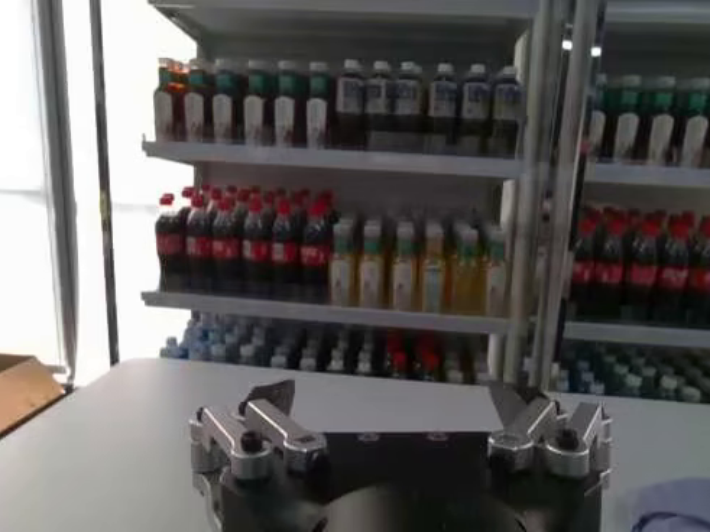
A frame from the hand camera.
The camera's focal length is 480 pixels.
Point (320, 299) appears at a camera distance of 114.8 centimetres.
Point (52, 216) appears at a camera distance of 184.9 centimetres.
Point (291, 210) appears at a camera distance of 114.6 centimetres.
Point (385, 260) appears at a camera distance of 114.2 centimetres.
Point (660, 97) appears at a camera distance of 103.6 centimetres.
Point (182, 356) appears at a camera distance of 125.6 centimetres.
